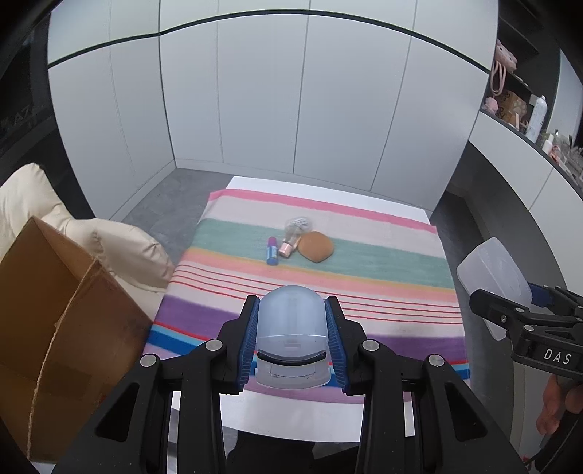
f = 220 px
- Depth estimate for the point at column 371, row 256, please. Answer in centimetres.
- 41.7 centimetres.
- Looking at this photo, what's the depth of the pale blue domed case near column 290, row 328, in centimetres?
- 9.9 centimetres.
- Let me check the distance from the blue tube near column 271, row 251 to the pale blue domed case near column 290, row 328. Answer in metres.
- 0.291 metres.
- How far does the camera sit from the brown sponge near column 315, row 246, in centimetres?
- 40.6 centimetres.
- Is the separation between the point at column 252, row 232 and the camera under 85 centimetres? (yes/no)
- Yes.
